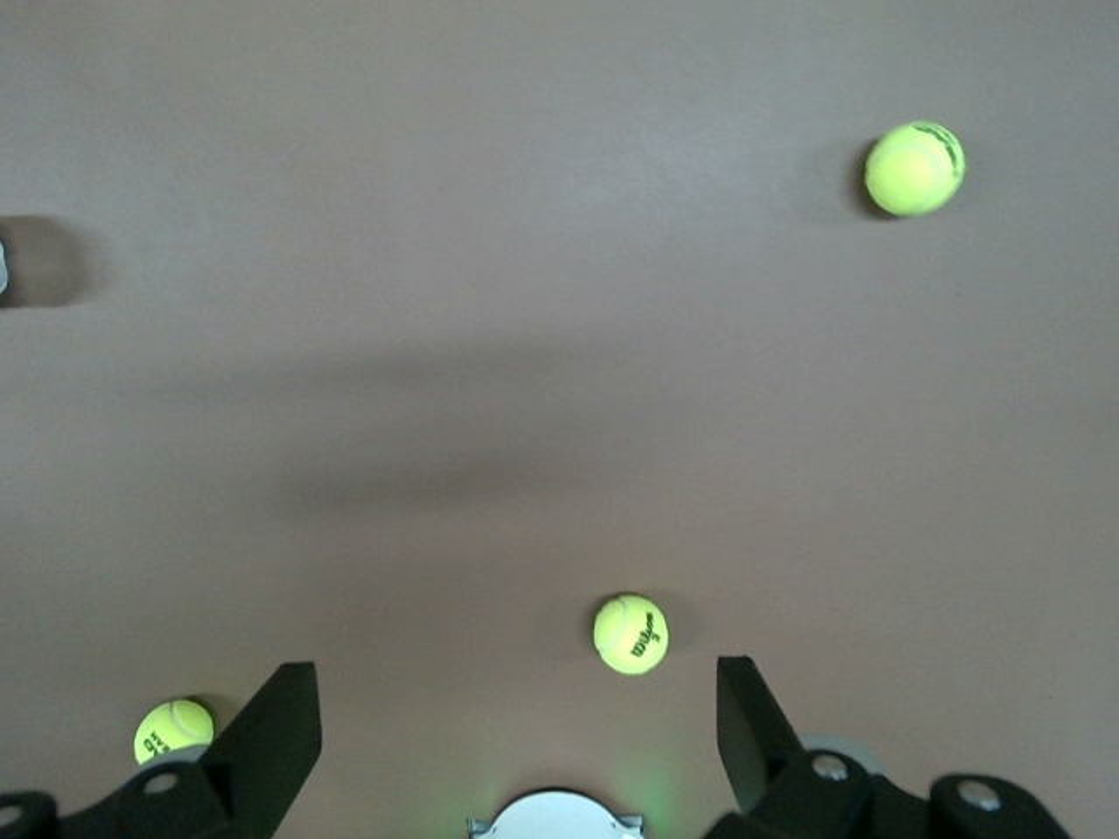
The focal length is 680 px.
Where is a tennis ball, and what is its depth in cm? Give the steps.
Pixel: (915, 166)
Edge pixels: (915, 123), (915, 214)
Size in the image = 214 − 123 = 91 px
Physical size ≈ 6.5 cm
Distance = focal length × physical size / size in the image = 680 × 6.5 / 91 = 48.6 cm
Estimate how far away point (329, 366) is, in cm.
59.7
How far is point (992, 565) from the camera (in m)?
0.632
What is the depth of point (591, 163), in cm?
54.8
